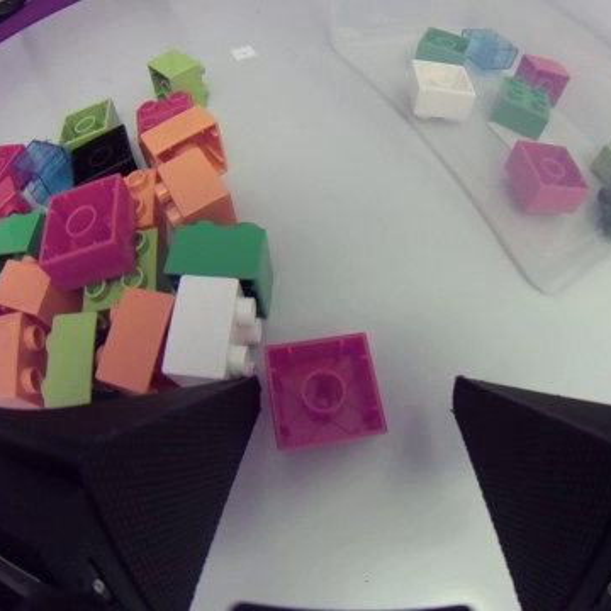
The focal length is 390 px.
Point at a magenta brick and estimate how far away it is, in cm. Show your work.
Position in the image: (323, 391)
Edge pixels: (314, 339), (331, 443)
Size in the image = √((331 − 314)² + (443 − 339)²) = 105 px
Real size ≈ 3.1 cm
Depth = focal length × real size / size in the image = 390 × 3.1 / 105 = 11.5 cm
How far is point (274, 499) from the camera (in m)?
0.111
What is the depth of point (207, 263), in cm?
11.3
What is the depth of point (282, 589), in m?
0.096
